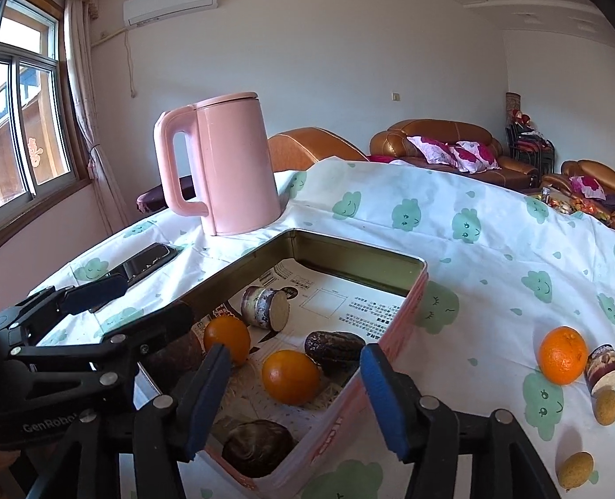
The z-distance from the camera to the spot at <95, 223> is 155.1 cm.
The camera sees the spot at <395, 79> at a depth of 240.5 cm.
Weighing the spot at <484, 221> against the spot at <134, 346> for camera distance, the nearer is the spot at <134, 346>.
